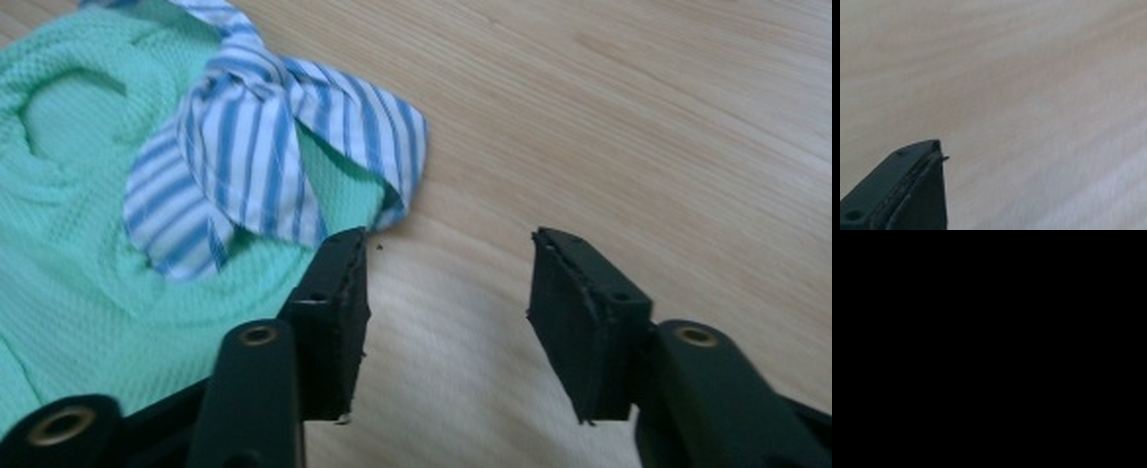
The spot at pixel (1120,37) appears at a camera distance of 0.177m.
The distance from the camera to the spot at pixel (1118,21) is 0.182m.
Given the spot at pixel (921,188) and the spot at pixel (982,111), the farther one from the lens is the spot at pixel (982,111).
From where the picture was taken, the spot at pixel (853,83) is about 0.175m away.
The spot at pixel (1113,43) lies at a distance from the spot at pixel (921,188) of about 0.123m.
